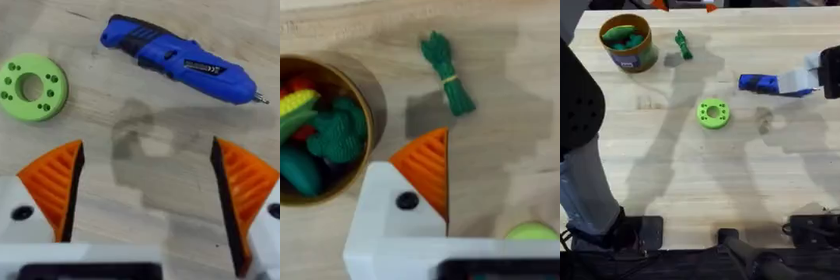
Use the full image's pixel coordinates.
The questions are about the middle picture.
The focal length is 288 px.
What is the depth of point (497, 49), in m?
0.35
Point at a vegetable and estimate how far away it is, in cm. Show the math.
Location: (448, 73)
Edges: (430, 34), (462, 113)
Apparent size = sqrt((462 - 430)^2 + (113 - 34)^2) = 85 px
Physical size ≈ 9.8 cm
Depth = focal length * physical size / apparent size = 288 * 9.8 / 85 = 33.2 cm
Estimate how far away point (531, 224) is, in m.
0.39
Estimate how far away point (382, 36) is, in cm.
34.1
